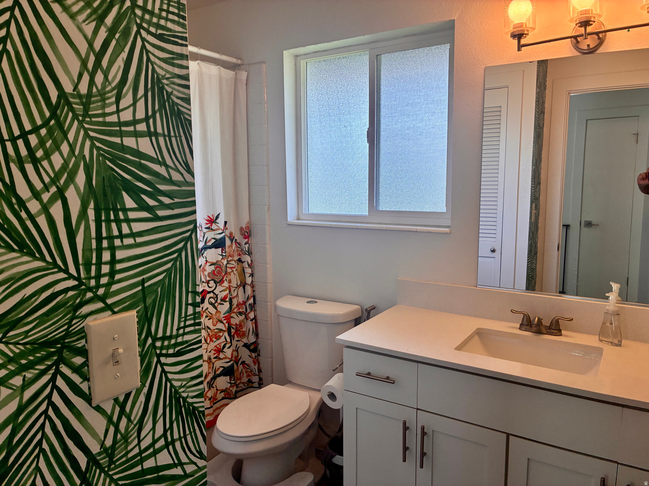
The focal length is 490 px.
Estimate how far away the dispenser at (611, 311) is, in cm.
175.4
